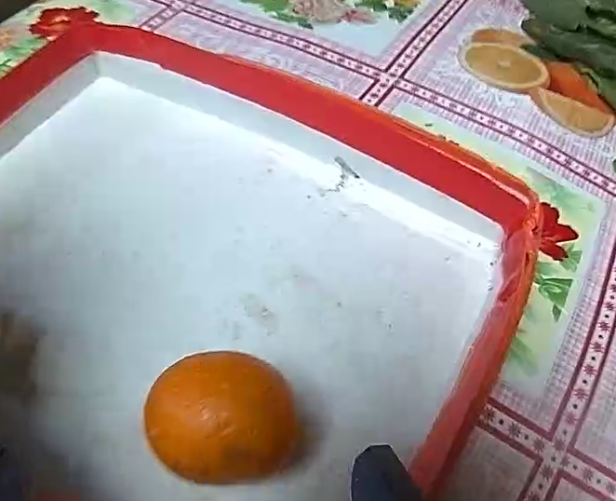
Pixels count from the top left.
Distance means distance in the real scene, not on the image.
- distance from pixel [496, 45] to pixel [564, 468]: 8 inches
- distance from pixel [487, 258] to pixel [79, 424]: 6 inches
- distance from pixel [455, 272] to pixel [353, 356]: 2 inches
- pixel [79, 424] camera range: 6 inches
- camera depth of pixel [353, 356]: 7 inches
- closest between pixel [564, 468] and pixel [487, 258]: pixel [564, 468]
